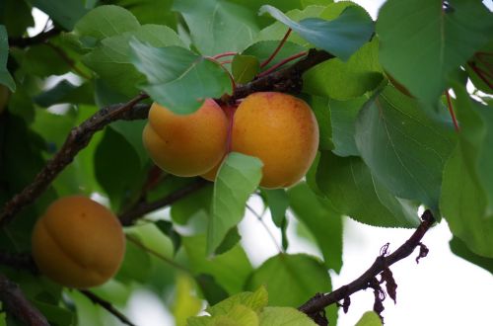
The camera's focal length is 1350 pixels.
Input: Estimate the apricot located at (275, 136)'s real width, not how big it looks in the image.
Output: 4.5 cm
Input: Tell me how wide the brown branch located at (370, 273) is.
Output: 0.9 cm
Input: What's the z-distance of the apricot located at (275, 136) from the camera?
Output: 62.0 cm
